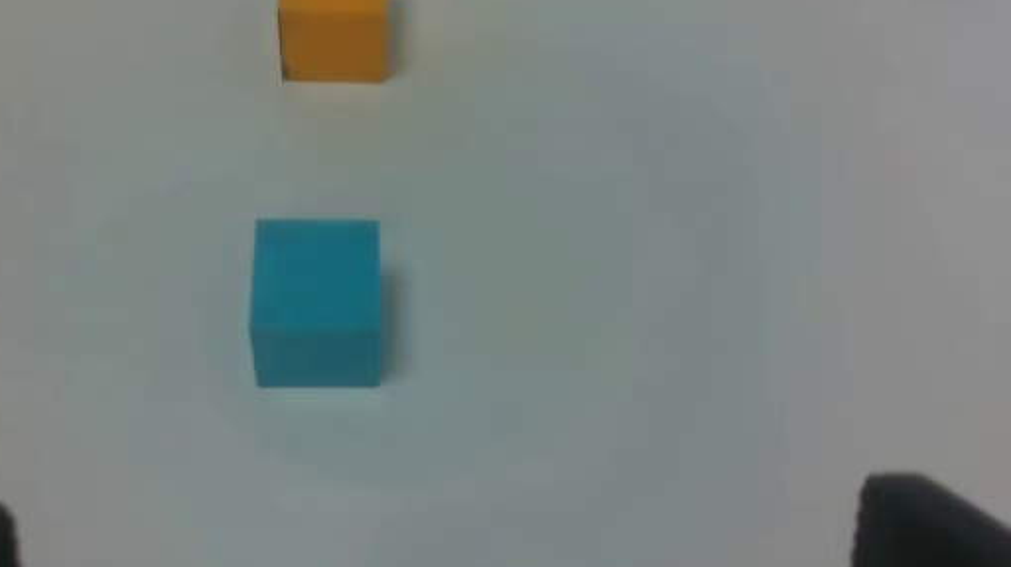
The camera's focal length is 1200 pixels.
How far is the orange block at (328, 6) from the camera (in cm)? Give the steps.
Physical size: about 4.2 cm
Edge pixels: (278, 6), (389, 6)
Size in the image = 389 - 278 = 111 px
Distance from the camera = focal length * physical size / size in the image = 1200 * 4.2 / 111 = 45.4 cm
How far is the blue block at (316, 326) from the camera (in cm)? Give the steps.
Physical size: about 5.6 cm
Edge pixels: (316, 219), (316, 386)
Size in the image = 386 - 219 = 167 px
Distance from the camera = focal length * physical size / size in the image = 1200 * 5.6 / 167 = 40.2 cm
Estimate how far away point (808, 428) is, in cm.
40.4
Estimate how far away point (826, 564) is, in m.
0.376
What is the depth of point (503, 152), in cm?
46.9
